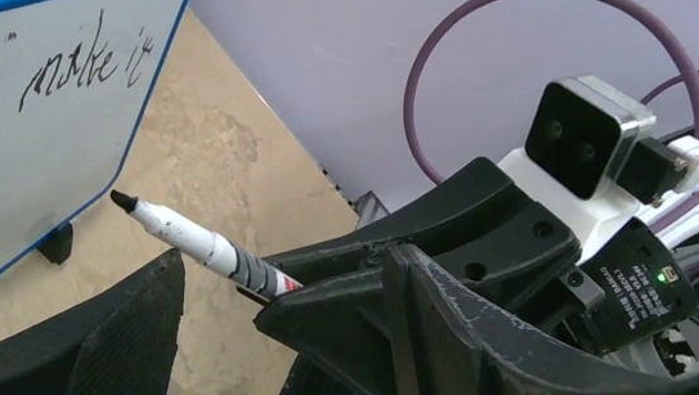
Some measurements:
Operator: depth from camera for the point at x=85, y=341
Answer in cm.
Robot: 8.0 centimetres or so.
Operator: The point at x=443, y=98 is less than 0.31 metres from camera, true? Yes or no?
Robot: no
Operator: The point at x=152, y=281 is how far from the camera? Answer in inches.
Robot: Somewhere near 4.3 inches.
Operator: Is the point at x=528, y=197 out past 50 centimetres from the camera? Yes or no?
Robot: no
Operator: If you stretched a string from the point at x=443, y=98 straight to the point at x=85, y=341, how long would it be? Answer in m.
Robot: That's roughly 0.694 metres.
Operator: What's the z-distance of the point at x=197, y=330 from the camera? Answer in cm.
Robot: 47.8 centimetres or so.
